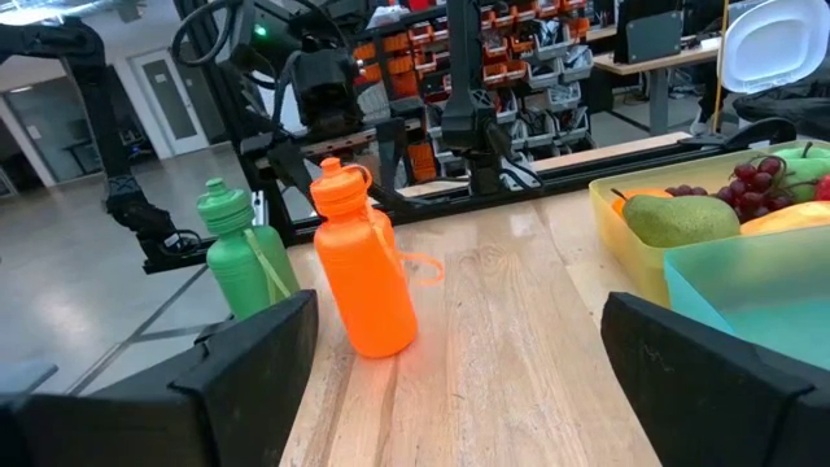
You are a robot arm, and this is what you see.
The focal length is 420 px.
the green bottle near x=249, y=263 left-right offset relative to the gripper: Left 17.1 cm
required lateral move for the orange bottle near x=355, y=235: Left
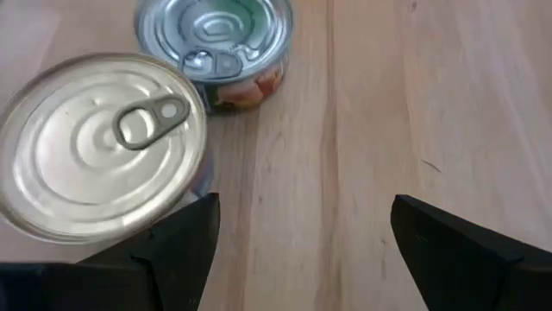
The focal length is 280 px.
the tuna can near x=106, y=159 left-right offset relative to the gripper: Left 7.8 cm
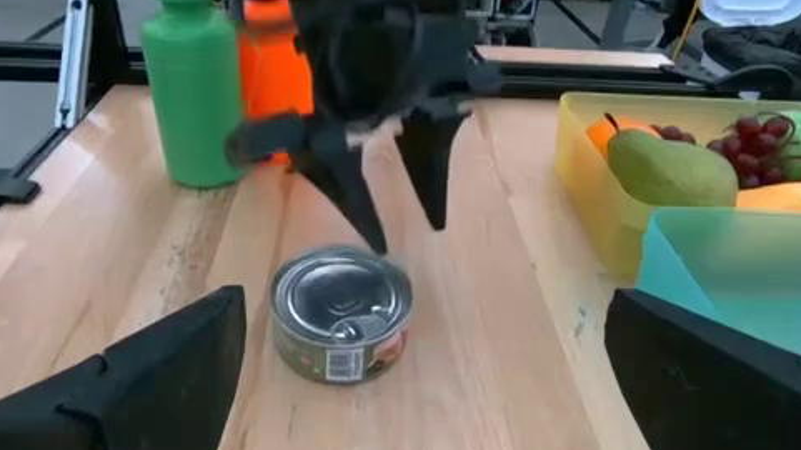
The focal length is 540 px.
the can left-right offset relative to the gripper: Left 2.9 cm
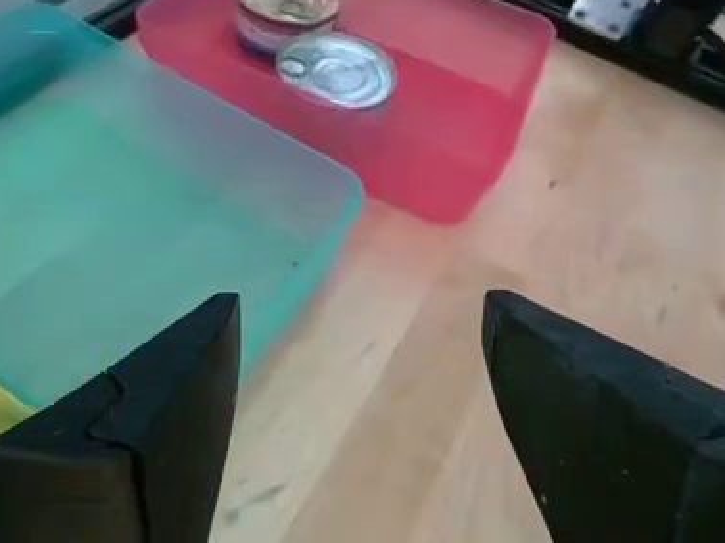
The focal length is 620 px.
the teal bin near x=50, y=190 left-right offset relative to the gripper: Left 16.6 cm
